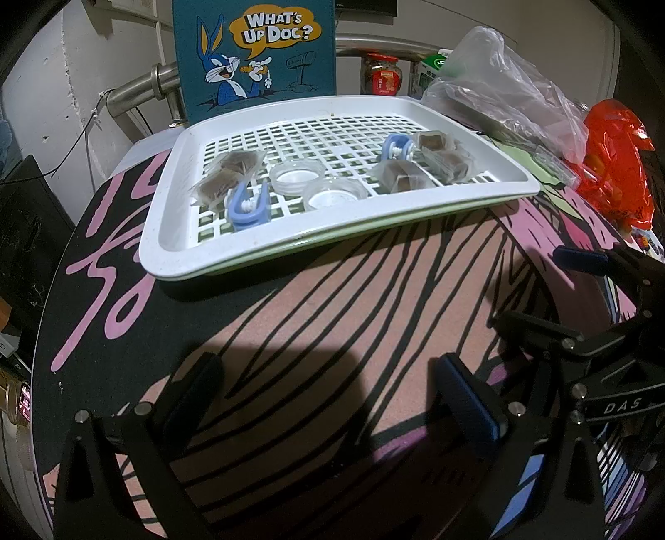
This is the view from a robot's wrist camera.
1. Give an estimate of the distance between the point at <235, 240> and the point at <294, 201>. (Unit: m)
0.069 m or so.
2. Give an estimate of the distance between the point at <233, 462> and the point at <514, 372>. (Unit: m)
0.146 m or so.
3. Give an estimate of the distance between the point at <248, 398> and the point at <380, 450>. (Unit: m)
0.063 m or so.
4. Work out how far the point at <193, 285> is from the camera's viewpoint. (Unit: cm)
14.0 cm or so.
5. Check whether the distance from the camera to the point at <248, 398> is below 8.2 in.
yes
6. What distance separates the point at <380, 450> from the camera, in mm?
89 mm or so.
